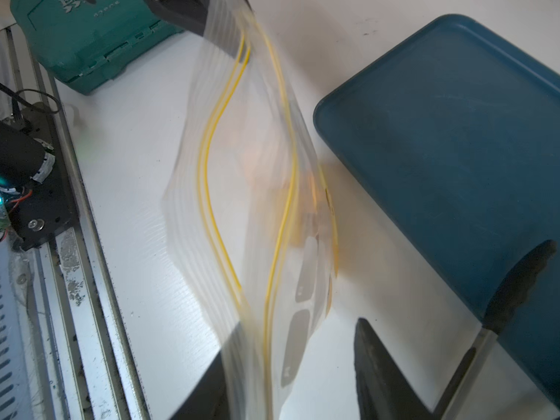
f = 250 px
Does dragging the dark blue tray at pixel (496, 161) leftward take it away from the middle of the image?
A. yes
B. no
B. no

If you counted objects on each side of the photo's vertical midline, which side's count, right or left, would leave out the dark blue tray at pixel (496, 161)?
A. left
B. right
A. left

